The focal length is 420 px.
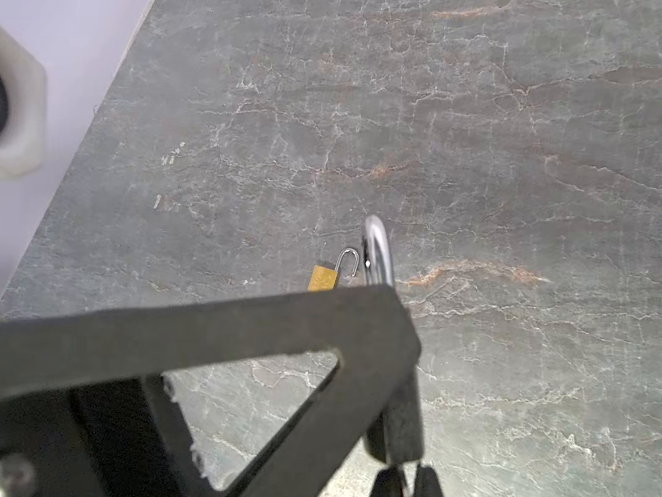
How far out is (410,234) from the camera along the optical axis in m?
0.38

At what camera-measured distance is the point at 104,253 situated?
541 millimetres

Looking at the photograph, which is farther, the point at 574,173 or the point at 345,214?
the point at 345,214

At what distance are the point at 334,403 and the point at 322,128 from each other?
406 mm

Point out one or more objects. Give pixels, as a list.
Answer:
- little gold lock [323, 279]

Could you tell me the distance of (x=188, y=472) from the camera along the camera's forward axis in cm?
11.1

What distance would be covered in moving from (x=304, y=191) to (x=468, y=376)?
0.774 feet

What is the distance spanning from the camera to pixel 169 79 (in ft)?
1.88

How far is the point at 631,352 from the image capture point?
0.28 meters

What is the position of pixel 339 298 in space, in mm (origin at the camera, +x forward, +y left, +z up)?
(78, -2, -9)

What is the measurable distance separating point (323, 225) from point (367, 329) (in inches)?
13.68

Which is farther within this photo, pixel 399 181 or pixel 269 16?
pixel 269 16

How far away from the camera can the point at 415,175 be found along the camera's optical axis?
39.2cm

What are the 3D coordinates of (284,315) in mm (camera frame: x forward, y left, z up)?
(76, 7, -11)

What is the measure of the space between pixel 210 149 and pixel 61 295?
242 millimetres

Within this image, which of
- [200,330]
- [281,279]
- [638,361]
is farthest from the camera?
[281,279]

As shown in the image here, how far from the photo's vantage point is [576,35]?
0.36 meters

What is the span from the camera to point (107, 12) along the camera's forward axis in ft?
2.07
